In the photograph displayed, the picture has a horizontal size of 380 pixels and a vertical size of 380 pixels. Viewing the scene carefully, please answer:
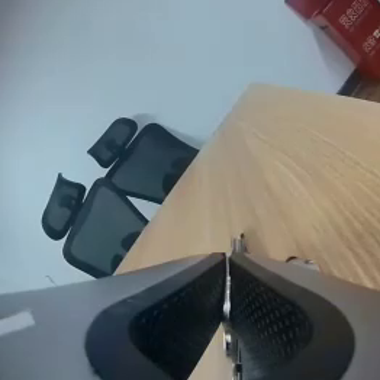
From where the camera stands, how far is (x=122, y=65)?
38.24 inches

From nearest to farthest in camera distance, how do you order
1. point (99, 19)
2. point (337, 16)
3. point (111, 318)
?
point (111, 318)
point (337, 16)
point (99, 19)

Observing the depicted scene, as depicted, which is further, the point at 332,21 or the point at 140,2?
the point at 140,2

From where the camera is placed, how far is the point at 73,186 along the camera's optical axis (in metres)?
0.881

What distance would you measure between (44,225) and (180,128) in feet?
2.550

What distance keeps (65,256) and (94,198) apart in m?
0.291

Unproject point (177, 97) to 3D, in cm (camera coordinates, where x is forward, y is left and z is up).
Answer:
(104.5, 7.3, 46.0)

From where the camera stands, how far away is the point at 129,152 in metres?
1.088

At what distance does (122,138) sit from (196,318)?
43.47 inches

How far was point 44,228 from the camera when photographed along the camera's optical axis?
87.0cm

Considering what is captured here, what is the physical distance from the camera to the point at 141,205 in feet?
3.663

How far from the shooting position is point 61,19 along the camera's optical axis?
2.788ft

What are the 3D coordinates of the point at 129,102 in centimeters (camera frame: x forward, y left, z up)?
(106.2, 32.0, 43.7)

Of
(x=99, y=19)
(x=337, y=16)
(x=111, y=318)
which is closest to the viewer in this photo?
(x=111, y=318)

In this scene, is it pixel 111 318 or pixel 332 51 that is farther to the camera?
pixel 332 51

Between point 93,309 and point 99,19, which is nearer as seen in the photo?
point 93,309

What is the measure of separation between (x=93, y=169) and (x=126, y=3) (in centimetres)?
89.6

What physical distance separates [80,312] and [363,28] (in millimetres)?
1318

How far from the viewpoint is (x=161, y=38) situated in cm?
89.9

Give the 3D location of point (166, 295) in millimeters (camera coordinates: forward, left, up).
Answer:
(76, 9, -37)

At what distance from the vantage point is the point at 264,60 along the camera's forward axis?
926 mm

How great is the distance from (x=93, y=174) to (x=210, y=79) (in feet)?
2.817

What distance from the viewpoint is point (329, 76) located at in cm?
93.5
